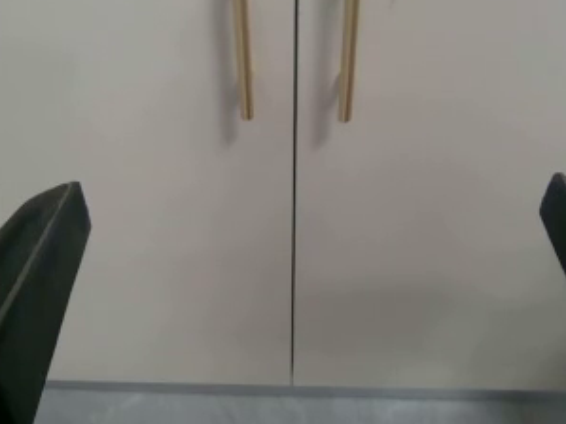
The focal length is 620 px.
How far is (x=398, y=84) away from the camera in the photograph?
50.6 cm

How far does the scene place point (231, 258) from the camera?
0.648 meters

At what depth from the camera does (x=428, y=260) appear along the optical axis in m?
0.652

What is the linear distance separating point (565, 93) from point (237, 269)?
35.5cm

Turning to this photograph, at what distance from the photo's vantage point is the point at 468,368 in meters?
0.787

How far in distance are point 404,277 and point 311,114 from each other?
0.234m

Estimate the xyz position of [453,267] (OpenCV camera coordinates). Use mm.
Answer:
(180, 60, 658)

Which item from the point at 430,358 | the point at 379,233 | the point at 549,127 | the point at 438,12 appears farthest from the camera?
the point at 430,358

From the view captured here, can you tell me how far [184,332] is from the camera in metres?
0.734

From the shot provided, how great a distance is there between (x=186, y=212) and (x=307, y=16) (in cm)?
23.1

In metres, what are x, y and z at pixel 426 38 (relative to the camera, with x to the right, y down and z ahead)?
(0.109, -0.132, 0.478)

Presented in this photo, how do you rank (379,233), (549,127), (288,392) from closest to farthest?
(549,127), (379,233), (288,392)

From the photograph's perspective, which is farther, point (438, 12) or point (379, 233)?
point (379, 233)

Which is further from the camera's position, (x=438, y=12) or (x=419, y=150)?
(x=419, y=150)

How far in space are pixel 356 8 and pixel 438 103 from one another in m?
0.120

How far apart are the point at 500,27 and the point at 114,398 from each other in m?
0.717

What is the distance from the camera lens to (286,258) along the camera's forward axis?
649 mm

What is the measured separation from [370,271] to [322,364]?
7.20 inches

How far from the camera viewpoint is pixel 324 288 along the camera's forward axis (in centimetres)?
68.3

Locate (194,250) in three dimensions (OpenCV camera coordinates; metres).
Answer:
(-0.093, 0.040, 0.639)

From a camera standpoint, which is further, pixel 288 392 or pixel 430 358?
pixel 288 392

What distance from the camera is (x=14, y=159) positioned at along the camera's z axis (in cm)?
55.7

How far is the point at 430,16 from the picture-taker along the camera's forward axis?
46.4cm
